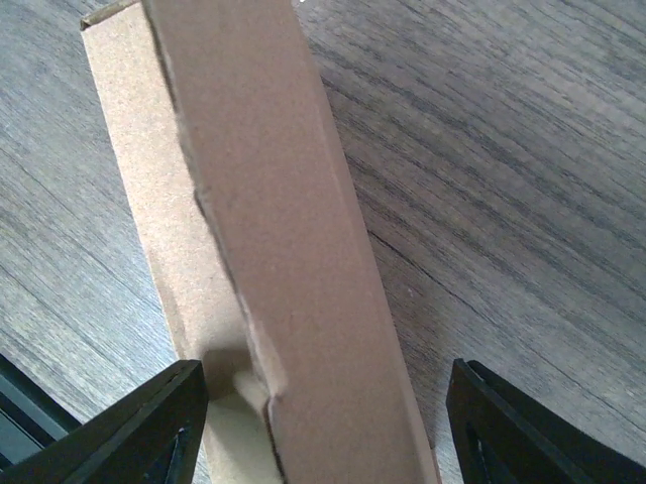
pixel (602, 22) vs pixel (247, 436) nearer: pixel (247, 436)
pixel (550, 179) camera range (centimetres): 16.5
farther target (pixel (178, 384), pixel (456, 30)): pixel (456, 30)
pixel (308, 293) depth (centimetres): 8.7
